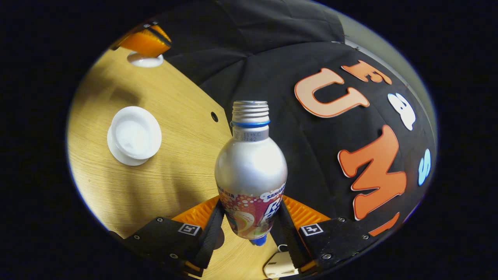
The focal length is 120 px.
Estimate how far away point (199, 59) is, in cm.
54.5
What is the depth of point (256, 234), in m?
0.114
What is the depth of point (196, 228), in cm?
6.5
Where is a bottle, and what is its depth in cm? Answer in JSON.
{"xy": [251, 164], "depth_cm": 8.2}
